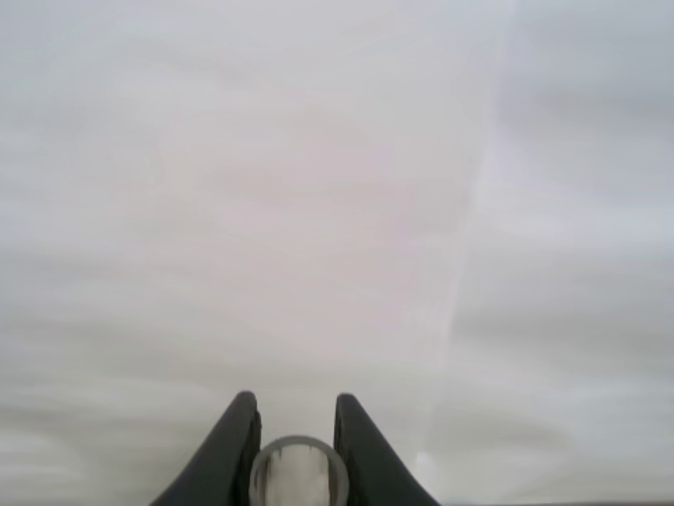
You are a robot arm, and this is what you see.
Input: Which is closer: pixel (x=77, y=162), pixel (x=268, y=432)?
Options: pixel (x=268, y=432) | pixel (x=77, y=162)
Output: pixel (x=77, y=162)
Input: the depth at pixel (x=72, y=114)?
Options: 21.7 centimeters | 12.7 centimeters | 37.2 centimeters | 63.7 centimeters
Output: 21.7 centimeters
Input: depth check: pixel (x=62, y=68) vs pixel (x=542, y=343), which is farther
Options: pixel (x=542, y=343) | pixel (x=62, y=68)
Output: pixel (x=542, y=343)
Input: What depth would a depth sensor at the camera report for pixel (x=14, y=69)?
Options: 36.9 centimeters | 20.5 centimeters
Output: 20.5 centimeters
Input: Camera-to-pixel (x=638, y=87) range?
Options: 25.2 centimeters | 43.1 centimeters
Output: 25.2 centimeters
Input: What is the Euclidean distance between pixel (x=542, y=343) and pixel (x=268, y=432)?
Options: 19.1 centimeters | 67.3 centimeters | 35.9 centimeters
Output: 19.1 centimeters
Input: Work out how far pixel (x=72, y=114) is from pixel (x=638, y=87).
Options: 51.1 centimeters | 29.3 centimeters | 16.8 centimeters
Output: 29.3 centimeters
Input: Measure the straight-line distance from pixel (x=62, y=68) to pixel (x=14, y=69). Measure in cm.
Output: 2.3 centimeters
